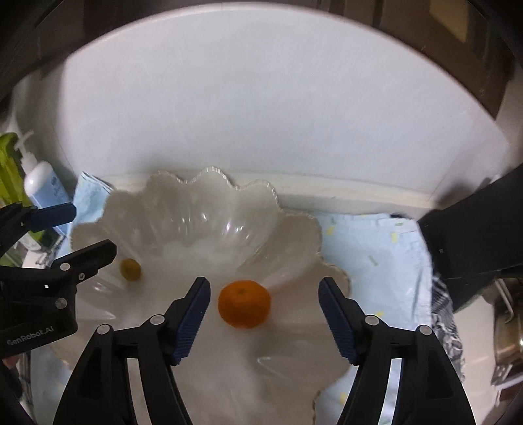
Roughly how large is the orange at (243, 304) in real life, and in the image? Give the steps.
Real size ≈ 4.7 cm
Edges: (217, 304), (271, 304)
Apparent size = 271 − 217 = 54 px
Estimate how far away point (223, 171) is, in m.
0.23
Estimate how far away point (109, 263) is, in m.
0.11
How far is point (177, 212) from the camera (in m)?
0.22
